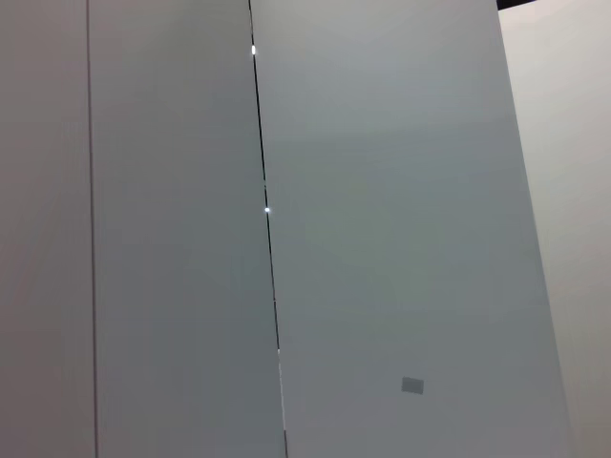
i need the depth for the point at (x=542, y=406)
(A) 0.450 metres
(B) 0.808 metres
(B)
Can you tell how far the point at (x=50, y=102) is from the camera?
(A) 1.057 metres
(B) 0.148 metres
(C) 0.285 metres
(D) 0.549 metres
(D)
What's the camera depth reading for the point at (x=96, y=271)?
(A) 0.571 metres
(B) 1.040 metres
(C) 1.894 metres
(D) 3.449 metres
(A)
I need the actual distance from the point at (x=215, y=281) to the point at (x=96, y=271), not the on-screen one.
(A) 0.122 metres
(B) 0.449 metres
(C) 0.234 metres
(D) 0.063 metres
(C)
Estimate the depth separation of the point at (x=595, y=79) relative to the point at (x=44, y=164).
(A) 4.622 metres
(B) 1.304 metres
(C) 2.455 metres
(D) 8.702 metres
(B)
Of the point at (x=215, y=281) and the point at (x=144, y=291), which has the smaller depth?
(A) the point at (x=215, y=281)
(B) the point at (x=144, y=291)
(B)
